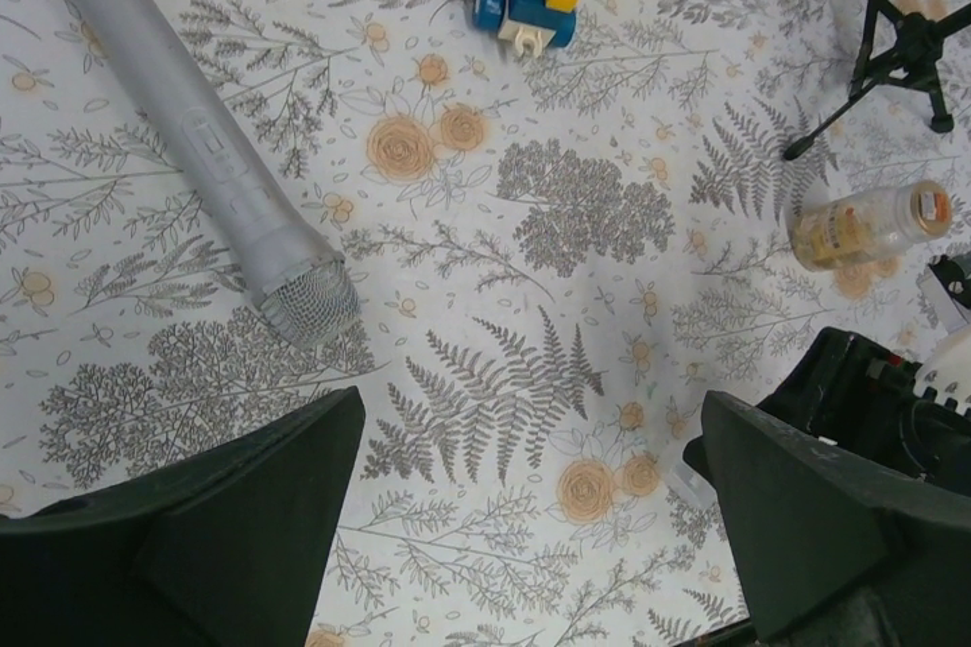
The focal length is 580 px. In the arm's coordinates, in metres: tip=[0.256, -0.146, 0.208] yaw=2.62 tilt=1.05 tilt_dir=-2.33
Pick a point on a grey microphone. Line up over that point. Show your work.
Grey microphone: at (233, 175)
Where the gripper would land: (403, 403)
Gap right in the image: about -0.090 m
Gap up in the image: about 0.106 m
Image right, in the arm's axes = (cos(yaw), sin(yaw)) = (cos(2.62), sin(2.62)) = (-0.867, 0.498)
Image up, in the arm's axes = (-sin(yaw), cos(yaw)) = (-0.498, -0.867)
Move = gap right * image right + gap up * image up = -0.090 * (-0.867, 0.498) + 0.106 * (-0.498, -0.867) = (0.025, -0.137) m
New position = tip + move = (0.256, -0.146) + (0.025, -0.137) = (0.281, -0.283) m
Distance to move = sqrt(0.025^2 + (-0.137)^2) = 0.139 m
Lined up to begin with (within 0.02 m)? 0.139 >= 0.02, so no
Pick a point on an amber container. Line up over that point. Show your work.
Amber container: at (867, 223)
Where the gripper would land: (403, 403)
Gap right in the image: about 0.295 m
Gap up in the image: about 0.123 m
Image right, in the arm's axes = (cos(yaw), sin(yaw)) = (cos(2.62), sin(2.62)) = (-0.867, 0.498)
Image up, in the arm's axes = (-sin(yaw), cos(yaw)) = (-0.498, -0.867)
Move = gap right * image right + gap up * image up = 0.295 * (-0.867, 0.498) + 0.123 * (-0.498, -0.867) = (-0.317, 0.040) m
New position = tip + move = (0.256, -0.146) + (-0.317, 0.040) = (-0.061, -0.106) m
Distance to move = sqrt((-0.317)^2 + 0.040^2) = 0.320 m
Lined up to begin with (within 0.02 m)? 0.320 >= 0.02, so no
